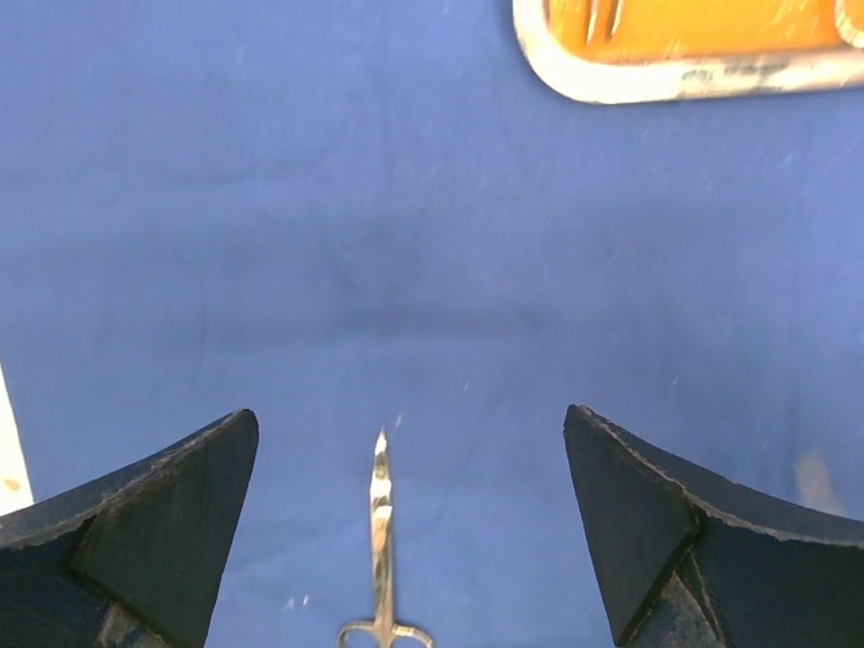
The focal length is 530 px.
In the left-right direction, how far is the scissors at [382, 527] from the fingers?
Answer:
2.1 cm left.
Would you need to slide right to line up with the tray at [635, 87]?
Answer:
Yes.
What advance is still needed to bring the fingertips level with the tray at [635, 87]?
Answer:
Approximately 13.9 cm.
